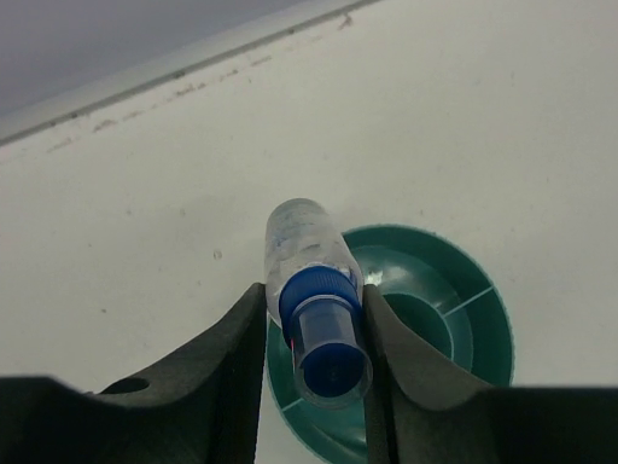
viewer distance to the spot at <145, 395>: 6.8 centimeters
the spot at <436, 220> depth value: 38.6 centimeters
the spot at <272, 174> z-depth: 40.0 centimeters
camera-to-spot at <528, 53> distance: 41.6 centimeters
